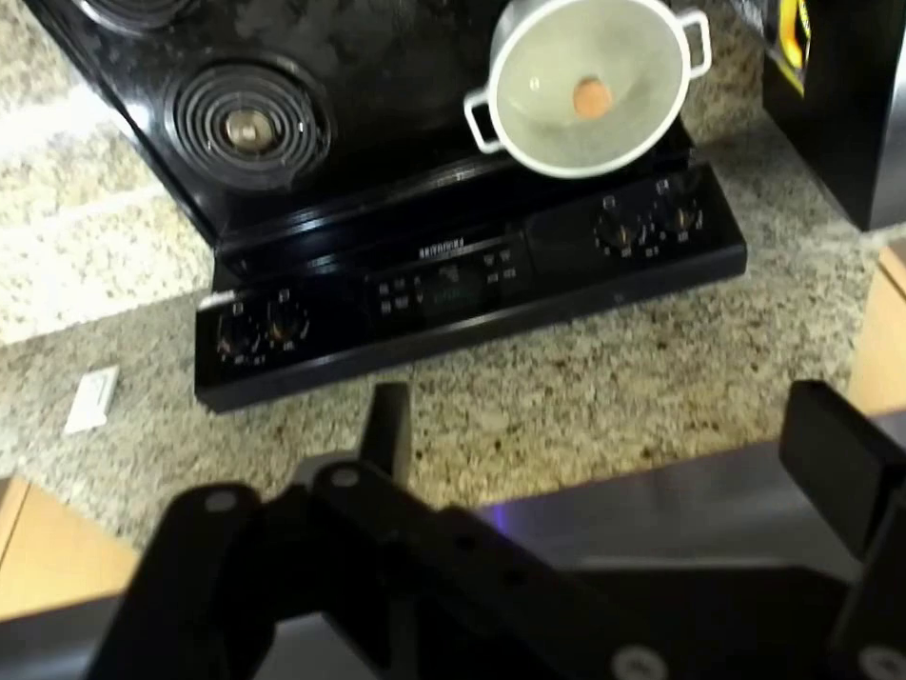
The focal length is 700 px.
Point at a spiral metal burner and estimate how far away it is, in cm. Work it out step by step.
Pixel: (245, 117)
Endpoints: (205, 67), (290, 186)
Size in pixels = sqrt((290 - 205)^2 + (186 - 67)^2) = 146 px
True size ≈ 19.2 cm
Depth = focal length * true size / size in pixels = 700 * 19.2 / 146 = 92.1 cm
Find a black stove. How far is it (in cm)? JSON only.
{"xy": [405, 249], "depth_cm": 99.8}
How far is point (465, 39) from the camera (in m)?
0.916
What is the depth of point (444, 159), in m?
1.045
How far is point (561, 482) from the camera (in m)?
0.827
